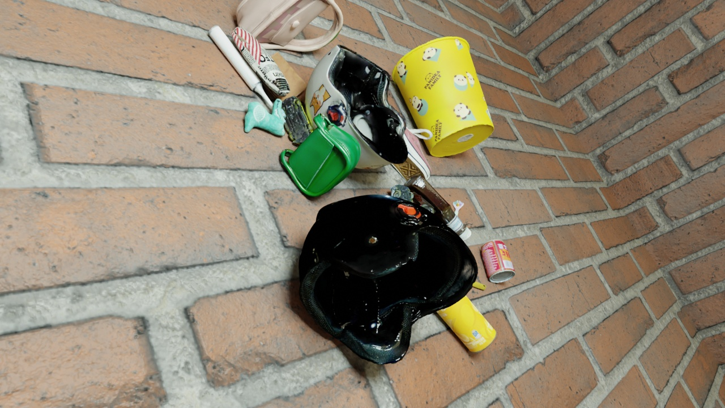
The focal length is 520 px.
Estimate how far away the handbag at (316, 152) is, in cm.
96.4
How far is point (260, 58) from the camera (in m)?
1.00
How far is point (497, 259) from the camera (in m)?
1.28
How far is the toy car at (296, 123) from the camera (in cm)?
104.4
